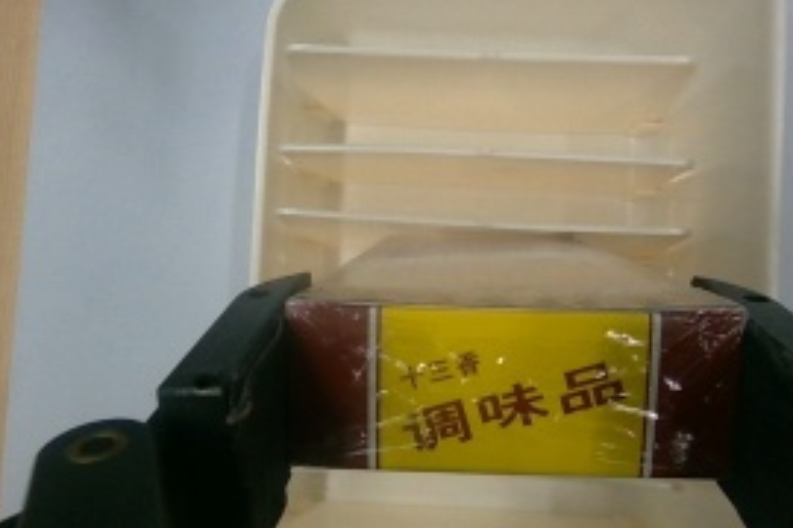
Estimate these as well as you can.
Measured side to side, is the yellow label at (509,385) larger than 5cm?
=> No.
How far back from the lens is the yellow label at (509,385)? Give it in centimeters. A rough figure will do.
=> 8cm.
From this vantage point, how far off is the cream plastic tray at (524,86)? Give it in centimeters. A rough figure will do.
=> 20cm.
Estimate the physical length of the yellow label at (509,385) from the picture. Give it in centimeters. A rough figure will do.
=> 3cm.
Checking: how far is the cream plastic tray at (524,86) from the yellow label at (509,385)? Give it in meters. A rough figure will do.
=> 0.15m.
